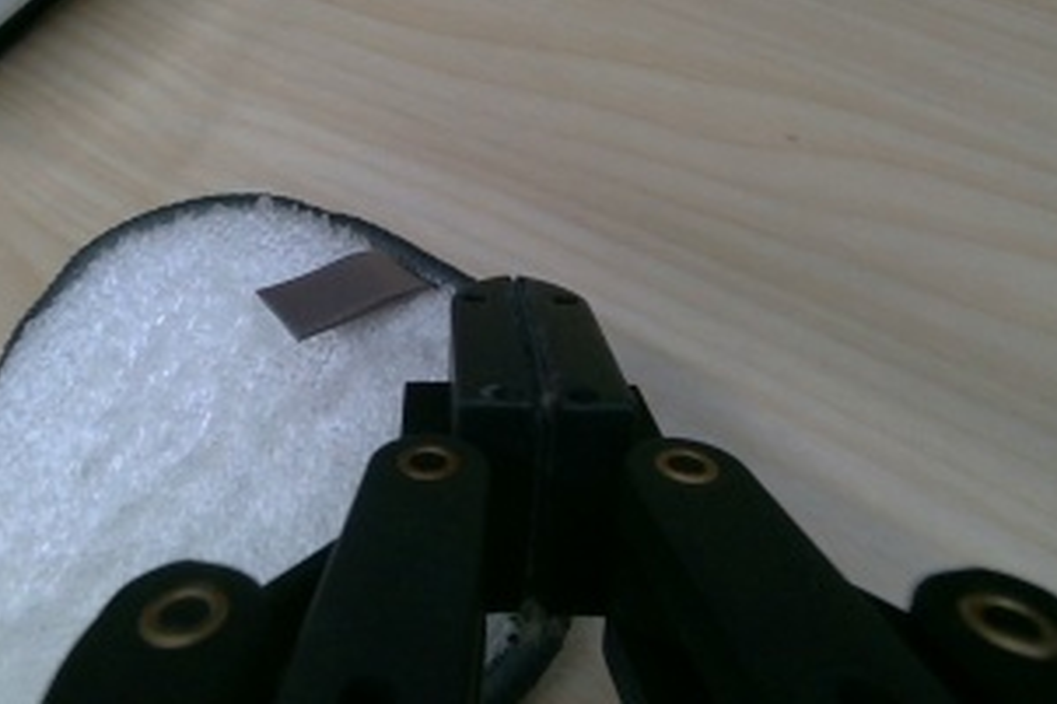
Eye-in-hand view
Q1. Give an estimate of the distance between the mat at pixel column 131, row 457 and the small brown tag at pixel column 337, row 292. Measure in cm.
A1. Around 4.3 centimetres, point to point.

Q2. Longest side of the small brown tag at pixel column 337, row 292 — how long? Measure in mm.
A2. 22 millimetres, roughly.

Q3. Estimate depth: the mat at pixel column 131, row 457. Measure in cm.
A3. 12.3 centimetres, roughly.

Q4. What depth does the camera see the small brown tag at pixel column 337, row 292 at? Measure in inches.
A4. It's roughly 4.8 inches from the lens.

